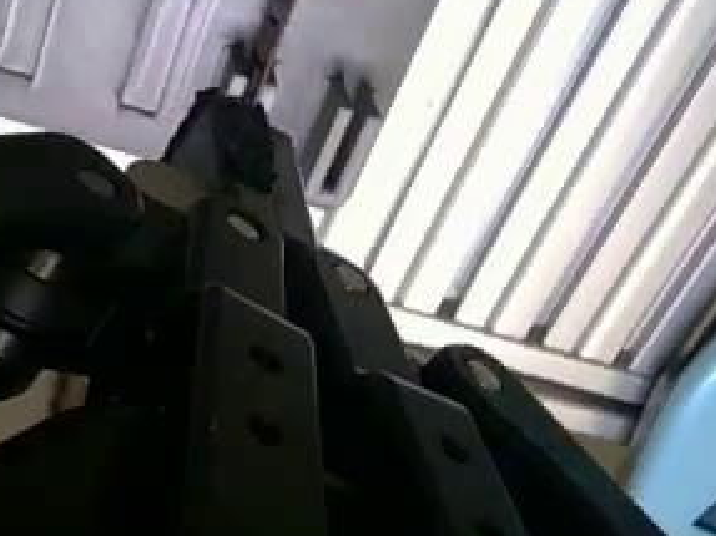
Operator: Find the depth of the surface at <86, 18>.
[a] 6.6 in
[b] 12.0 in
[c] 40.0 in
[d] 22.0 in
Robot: [b] 12.0 in
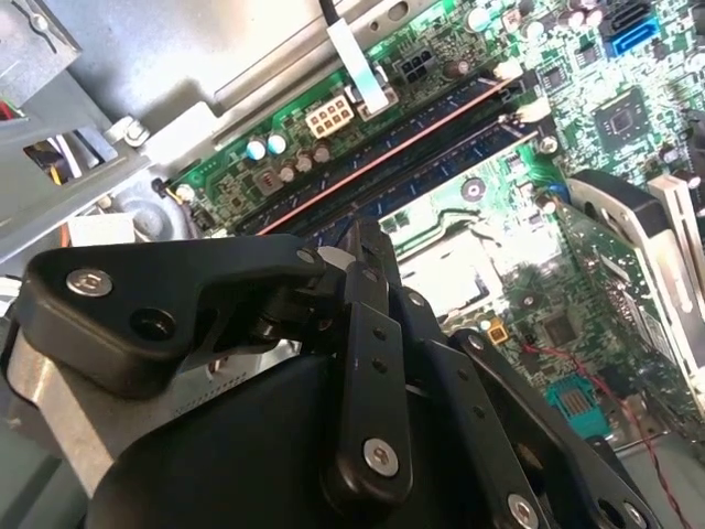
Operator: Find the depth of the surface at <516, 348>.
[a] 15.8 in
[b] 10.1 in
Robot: [b] 10.1 in
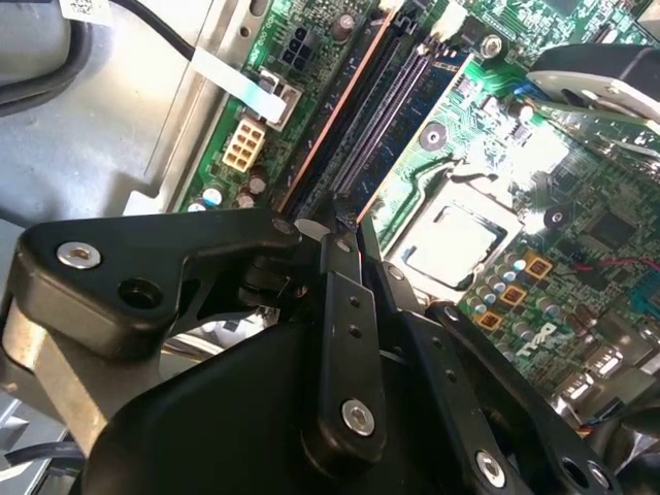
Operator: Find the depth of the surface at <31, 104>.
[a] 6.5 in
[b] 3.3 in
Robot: [a] 6.5 in
